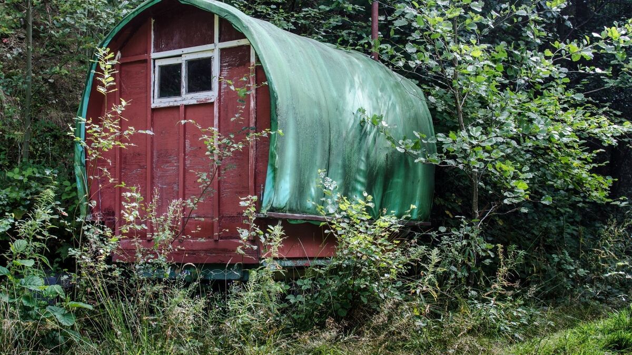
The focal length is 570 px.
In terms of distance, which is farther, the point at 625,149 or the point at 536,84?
the point at 625,149

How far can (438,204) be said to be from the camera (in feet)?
27.5

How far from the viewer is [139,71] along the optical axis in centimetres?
589

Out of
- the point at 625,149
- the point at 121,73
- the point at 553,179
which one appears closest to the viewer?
the point at 121,73

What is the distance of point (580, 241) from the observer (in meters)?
7.96

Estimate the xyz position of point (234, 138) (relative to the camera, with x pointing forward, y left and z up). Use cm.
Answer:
(523, 75, 36)

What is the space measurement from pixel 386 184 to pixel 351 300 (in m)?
2.03

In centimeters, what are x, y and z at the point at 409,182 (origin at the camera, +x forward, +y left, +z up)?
(691, -113, -6)

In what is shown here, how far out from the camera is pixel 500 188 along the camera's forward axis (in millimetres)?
7938

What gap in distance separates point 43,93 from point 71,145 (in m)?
1.28

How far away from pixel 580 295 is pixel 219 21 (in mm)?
4983

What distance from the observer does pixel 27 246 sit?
4.18 meters

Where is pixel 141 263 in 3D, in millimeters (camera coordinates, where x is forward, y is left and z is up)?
(4340, 1320, -655)

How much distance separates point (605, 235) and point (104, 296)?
234 inches

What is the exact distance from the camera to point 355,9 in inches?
371

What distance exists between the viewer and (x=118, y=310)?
13.2 feet

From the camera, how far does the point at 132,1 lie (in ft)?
27.6

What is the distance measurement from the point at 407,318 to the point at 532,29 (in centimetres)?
377

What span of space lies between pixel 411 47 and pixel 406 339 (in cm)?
322

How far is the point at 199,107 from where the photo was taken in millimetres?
5512

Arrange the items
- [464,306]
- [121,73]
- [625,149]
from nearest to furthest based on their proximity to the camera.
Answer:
[464,306]
[121,73]
[625,149]
